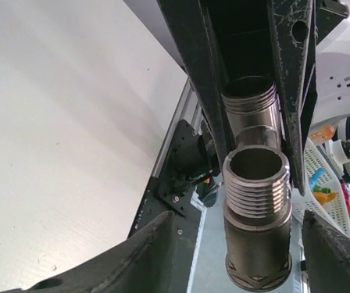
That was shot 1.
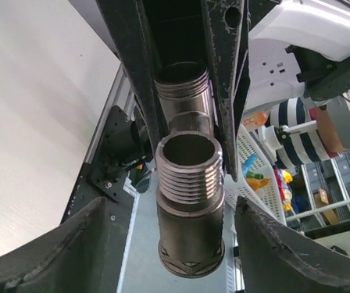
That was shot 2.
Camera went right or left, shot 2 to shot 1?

left

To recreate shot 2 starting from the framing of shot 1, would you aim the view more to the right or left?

right

